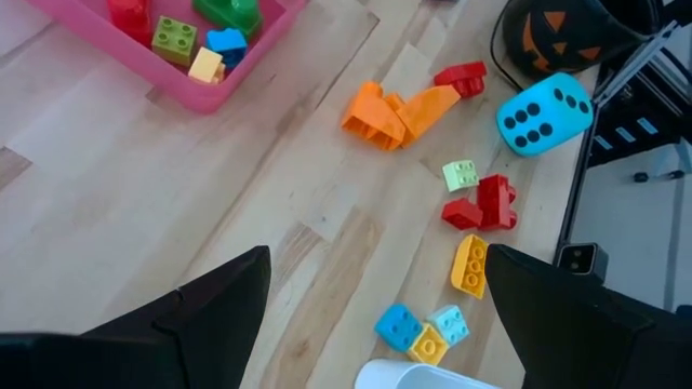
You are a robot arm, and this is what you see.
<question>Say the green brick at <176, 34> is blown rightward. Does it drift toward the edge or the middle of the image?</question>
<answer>the middle</answer>
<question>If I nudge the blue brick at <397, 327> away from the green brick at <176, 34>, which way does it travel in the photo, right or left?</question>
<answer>right</answer>
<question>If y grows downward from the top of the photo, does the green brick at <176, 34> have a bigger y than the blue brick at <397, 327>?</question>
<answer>no</answer>
